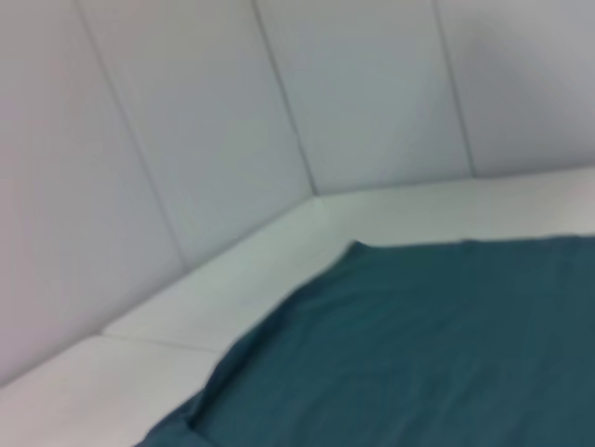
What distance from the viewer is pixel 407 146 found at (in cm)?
107.9

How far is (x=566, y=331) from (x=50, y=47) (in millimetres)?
817

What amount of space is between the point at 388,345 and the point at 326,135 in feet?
2.31

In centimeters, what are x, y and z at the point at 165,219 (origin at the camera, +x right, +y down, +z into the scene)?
(-24.8, -1.1, 101.4)

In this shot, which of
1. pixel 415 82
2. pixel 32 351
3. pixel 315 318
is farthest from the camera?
pixel 415 82

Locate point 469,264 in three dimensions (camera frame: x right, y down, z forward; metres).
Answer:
(0.202, 0.047, 0.689)

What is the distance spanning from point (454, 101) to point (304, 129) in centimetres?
35.5

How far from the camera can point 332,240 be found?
94.9cm

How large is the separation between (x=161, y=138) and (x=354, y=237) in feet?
1.28

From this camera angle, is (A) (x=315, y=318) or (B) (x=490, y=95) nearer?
(A) (x=315, y=318)

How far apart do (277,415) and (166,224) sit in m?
0.58

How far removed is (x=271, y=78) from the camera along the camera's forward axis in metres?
1.20

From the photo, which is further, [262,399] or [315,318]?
[315,318]

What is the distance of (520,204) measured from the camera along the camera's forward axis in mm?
828

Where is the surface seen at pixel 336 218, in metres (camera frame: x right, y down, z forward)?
(0.063, -0.013, 1.071)

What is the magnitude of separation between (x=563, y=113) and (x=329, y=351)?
1.847ft

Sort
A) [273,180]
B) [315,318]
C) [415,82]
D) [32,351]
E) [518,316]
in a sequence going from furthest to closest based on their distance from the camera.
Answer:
[273,180] → [415,82] → [32,351] → [315,318] → [518,316]

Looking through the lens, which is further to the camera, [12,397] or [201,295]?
[201,295]

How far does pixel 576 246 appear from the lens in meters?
0.64

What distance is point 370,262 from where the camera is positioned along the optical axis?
2.569 ft

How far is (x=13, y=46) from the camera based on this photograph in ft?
2.76

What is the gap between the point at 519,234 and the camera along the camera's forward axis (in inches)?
28.61

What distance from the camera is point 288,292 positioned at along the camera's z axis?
31.16 inches
